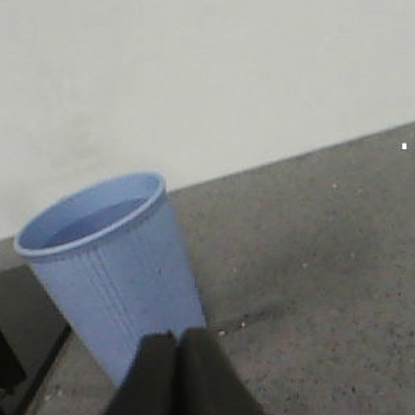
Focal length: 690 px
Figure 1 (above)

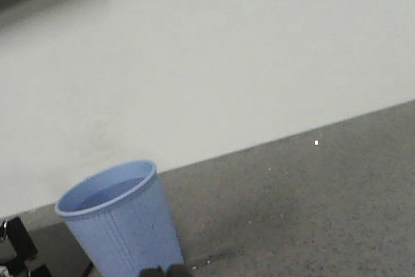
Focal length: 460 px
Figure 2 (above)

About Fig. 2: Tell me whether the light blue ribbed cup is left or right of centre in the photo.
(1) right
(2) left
(2) left
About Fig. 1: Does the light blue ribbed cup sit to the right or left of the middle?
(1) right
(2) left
(2) left
